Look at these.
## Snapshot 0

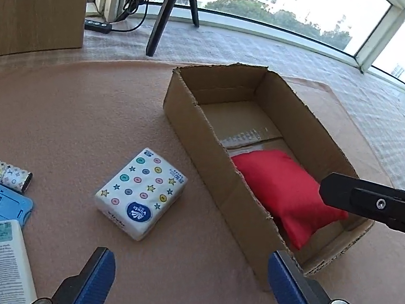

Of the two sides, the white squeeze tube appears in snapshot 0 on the left.
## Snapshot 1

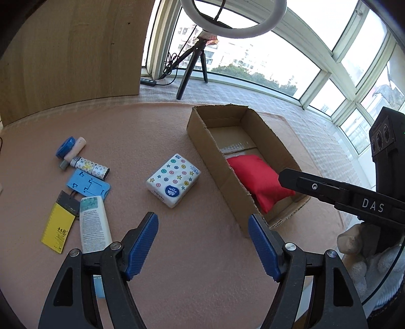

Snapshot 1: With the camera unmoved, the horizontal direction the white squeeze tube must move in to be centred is right.
